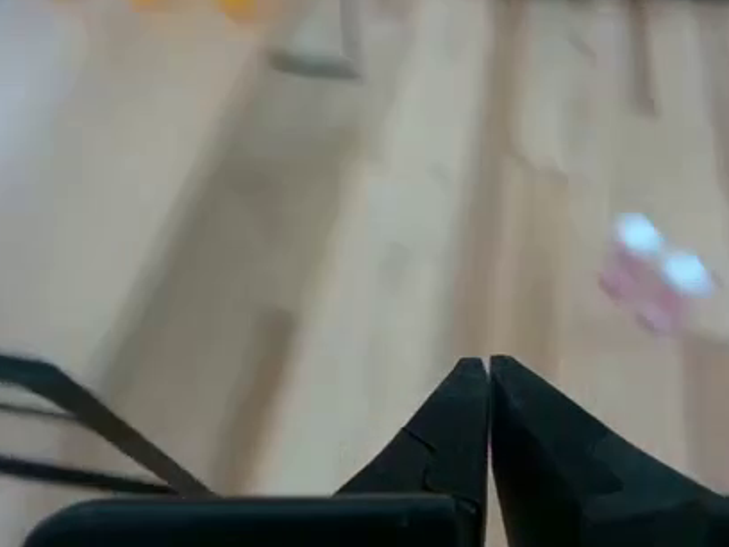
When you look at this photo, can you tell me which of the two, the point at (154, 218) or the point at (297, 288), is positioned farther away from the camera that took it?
the point at (297, 288)
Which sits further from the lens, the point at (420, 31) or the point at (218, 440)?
the point at (420, 31)
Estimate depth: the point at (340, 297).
about 42.5 cm
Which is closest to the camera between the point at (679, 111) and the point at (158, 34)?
the point at (158, 34)
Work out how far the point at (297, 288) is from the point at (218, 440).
about 11.9 cm
